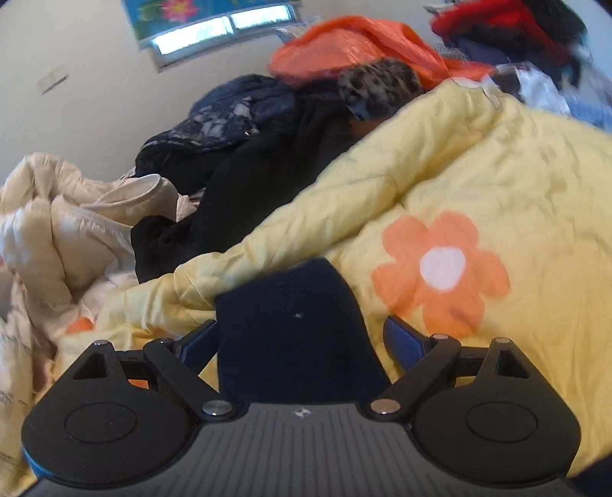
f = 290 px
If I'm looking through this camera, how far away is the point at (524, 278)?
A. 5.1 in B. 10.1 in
A
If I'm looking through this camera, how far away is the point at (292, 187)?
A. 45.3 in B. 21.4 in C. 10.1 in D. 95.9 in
C
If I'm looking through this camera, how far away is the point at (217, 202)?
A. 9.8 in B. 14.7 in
A
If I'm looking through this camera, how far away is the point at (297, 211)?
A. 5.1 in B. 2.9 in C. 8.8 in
C
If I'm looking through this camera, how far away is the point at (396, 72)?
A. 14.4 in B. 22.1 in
A
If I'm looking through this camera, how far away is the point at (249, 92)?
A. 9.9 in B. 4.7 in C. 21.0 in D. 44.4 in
C
